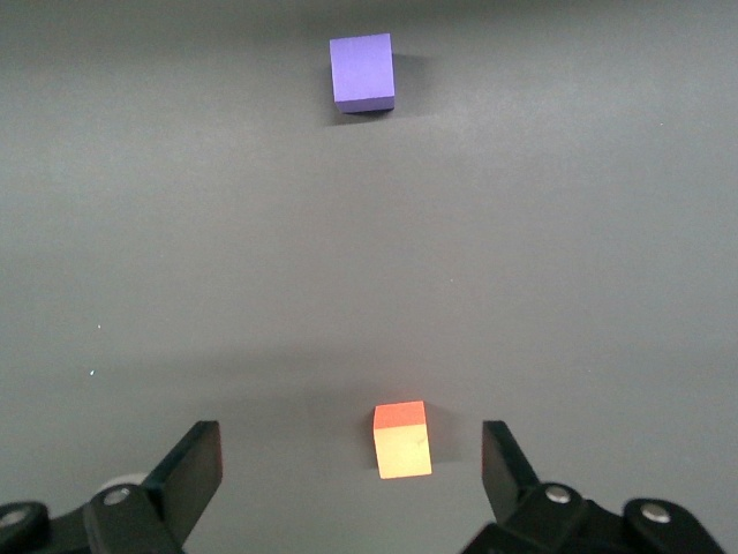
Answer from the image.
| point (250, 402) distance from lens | 23.0 inches |
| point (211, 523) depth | 24.2 inches |
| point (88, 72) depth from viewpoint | 20.7 inches |
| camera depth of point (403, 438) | 20.8 inches |
